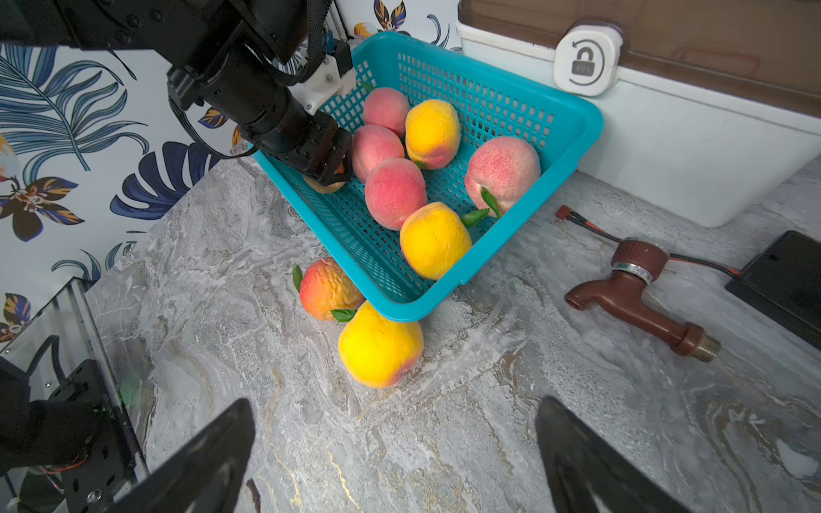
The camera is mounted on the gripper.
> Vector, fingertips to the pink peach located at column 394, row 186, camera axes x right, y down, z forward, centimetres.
(-0.4, -11.9, 22.9)
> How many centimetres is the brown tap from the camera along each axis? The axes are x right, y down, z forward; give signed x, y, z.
(21.7, 0.7, 25.7)
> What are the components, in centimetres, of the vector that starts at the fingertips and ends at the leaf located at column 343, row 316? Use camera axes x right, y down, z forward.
(-5.6, 1.1, 19.8)
